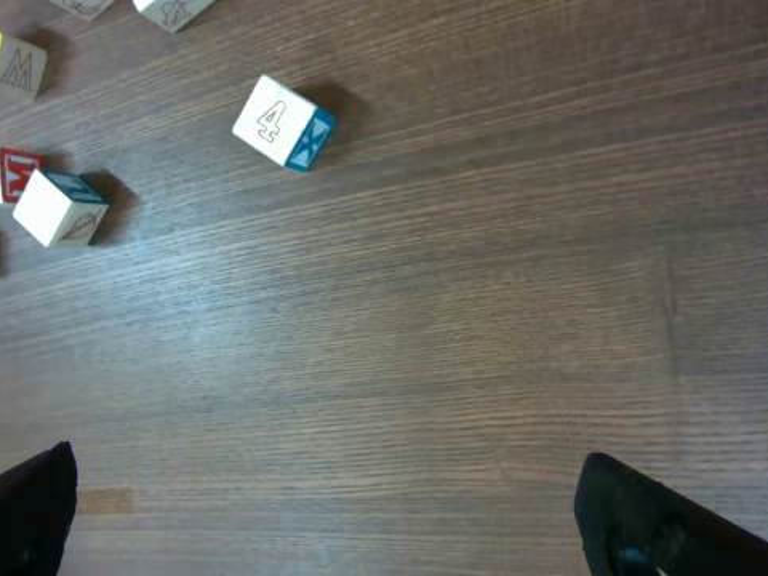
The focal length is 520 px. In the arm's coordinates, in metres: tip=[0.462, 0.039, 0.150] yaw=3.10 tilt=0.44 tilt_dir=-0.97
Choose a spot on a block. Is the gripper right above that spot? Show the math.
Block: pixel (284, 125)
Spot straight below the gripper: (420, 333)
Gap right in the picture ~ -0.058 m
Gap up in the picture ~ 0.095 m
Picture right, in the arm's axes = (cos(yaw), sin(yaw)) = (cos(3.10), sin(3.10)) = (-0.999, 0.042)
Picture up, in the arm's axes = (-sin(yaw), cos(yaw)) = (-0.042, -0.999)
Move = gap right * picture right + gap up * picture up = -0.058 * (-0.999, 0.042) + 0.095 * (-0.042, -0.999) = (0.054, -0.097) m
New position = tip + move = (0.462, 0.039) + (0.054, -0.097) = (0.516, -0.058) m
Distance to move = sqrt(0.054**2 + (-0.097)**2) = 0.111 m
Lined up (within 0.02 m)? 0.111 >= 0.02, so no
